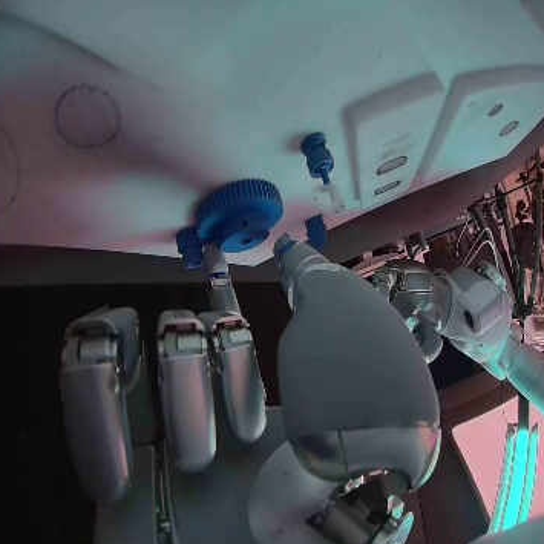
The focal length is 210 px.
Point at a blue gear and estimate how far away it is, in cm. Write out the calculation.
Position in the image: (239, 215)
Edge pixels: (197, 226), (282, 205)
Size in pixels = √((282 − 197)² + (226 − 205)²) = 88 px
True size ≈ 5.5 cm
Depth = focal length × true size ÷ size in pixels = 210 × 5.5 ÷ 88 = 13.1 cm
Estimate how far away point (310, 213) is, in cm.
19.2
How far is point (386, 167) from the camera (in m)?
0.125
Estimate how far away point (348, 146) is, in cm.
10.7
